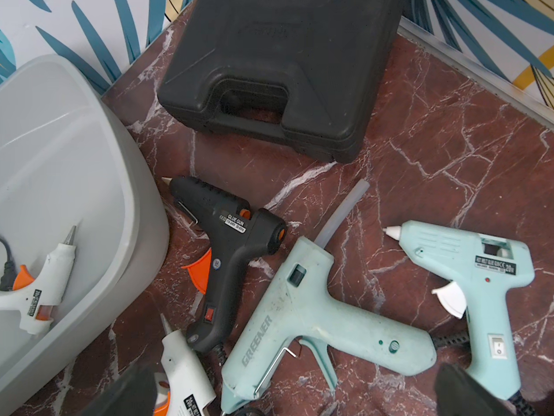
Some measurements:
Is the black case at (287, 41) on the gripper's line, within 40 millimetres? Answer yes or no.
no
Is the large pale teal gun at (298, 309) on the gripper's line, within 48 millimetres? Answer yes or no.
no
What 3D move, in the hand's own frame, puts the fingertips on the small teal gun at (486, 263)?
153 millimetres to the right; 53 millimetres down; 134 millimetres forward
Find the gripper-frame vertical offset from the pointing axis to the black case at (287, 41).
96 millimetres up
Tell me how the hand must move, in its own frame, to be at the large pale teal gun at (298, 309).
3 millimetres to the right; 101 millimetres down; 135 millimetres forward
